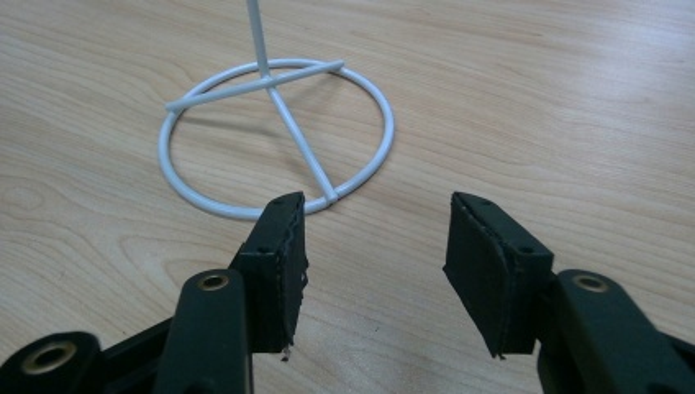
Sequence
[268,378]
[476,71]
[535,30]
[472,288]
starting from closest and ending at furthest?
[472,288], [268,378], [476,71], [535,30]

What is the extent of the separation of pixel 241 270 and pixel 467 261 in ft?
0.177

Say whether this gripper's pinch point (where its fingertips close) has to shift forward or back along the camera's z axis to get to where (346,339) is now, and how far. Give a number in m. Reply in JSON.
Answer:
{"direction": "forward", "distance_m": 0.024}

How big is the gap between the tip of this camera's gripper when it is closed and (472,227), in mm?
35

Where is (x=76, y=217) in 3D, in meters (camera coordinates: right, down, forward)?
(-0.133, 0.010, 0.173)

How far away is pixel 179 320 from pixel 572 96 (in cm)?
26.0

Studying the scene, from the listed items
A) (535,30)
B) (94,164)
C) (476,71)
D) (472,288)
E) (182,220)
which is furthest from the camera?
(535,30)

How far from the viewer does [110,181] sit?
18.7 cm

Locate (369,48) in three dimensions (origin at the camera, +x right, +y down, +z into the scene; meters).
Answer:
(0.017, -0.111, 0.267)

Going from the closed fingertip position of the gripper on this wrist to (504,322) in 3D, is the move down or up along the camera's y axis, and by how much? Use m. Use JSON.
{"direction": "down", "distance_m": 0.019}

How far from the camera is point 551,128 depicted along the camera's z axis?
0.689 feet

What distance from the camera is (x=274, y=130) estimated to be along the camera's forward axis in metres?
0.211

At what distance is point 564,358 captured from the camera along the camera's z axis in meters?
0.061

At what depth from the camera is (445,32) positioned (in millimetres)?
283

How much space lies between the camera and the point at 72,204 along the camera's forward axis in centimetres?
17.8

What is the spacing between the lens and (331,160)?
19.6 cm

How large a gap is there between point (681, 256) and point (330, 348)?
0.520ft

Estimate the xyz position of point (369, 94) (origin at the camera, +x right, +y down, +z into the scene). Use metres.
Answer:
(0.015, -0.066, 0.232)

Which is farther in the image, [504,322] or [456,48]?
[456,48]

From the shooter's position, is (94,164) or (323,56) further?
(323,56)

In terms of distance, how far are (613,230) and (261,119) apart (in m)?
0.195

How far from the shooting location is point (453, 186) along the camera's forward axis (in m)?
0.183

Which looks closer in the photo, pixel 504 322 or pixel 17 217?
pixel 504 322

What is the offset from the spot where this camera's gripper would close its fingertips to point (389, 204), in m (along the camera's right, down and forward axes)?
(0.012, -0.003, 0.064)

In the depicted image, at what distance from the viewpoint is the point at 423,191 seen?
0.181m

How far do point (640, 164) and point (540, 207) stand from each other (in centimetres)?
7.0

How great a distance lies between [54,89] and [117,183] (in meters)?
0.114
